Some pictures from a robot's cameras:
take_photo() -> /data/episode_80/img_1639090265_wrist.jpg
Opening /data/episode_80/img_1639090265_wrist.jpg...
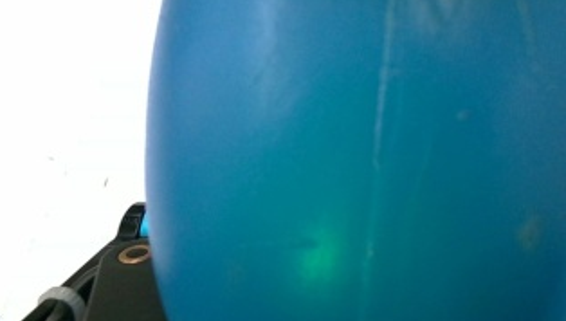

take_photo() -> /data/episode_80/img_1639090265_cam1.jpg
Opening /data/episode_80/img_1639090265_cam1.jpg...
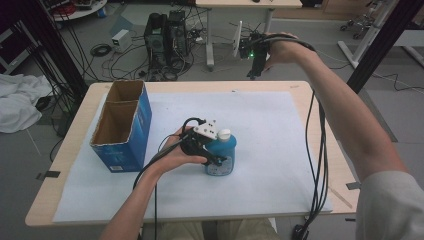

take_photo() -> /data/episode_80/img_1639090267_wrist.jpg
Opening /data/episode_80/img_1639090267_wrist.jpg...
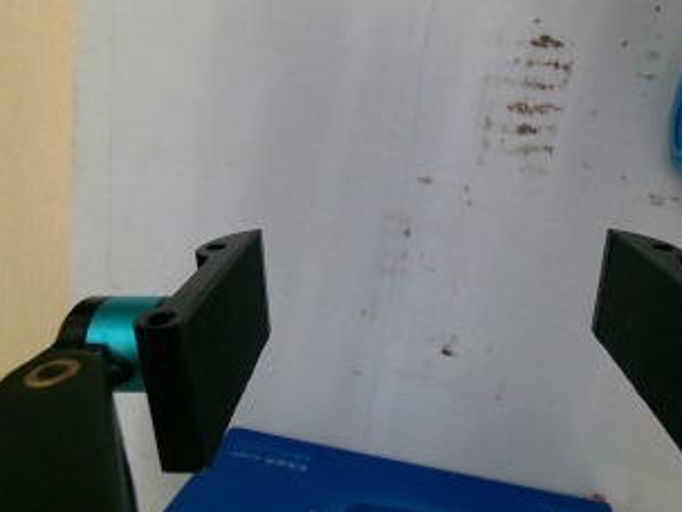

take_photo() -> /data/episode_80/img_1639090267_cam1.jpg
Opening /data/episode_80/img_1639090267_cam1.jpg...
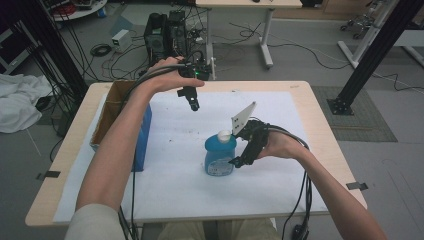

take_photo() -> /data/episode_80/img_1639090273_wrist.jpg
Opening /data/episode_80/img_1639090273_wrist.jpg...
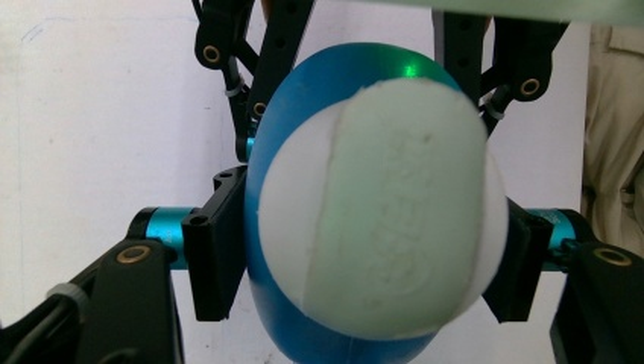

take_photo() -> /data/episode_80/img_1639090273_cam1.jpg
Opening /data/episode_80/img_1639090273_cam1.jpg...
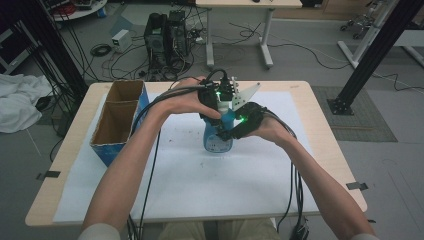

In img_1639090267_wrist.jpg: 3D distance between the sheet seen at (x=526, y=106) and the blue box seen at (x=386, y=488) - 23cm.
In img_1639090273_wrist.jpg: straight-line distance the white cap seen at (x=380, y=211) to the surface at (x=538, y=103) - 28cm.
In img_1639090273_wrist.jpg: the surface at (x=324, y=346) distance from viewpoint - 8cm.
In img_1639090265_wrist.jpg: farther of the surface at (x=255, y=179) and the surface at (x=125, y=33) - The surface at (x=125, y=33).
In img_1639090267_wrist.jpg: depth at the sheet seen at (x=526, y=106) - 25cm.
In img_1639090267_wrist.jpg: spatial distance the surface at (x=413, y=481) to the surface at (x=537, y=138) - 22cm.
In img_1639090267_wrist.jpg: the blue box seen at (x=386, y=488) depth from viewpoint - 29cm.
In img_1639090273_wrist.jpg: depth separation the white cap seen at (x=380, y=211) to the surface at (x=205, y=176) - 22cm.
